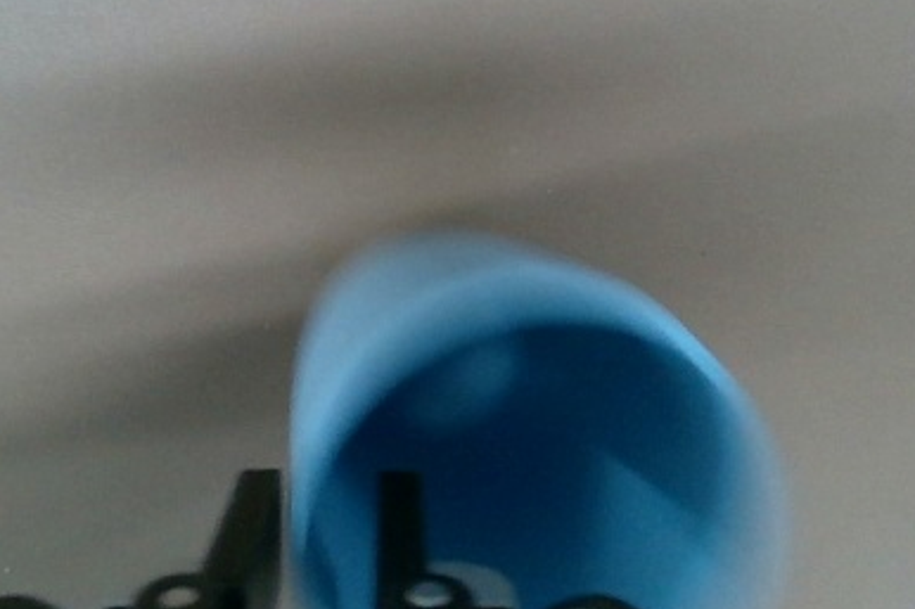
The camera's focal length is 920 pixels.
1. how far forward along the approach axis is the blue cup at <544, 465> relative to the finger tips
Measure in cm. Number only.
6.3
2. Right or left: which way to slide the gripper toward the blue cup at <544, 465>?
right
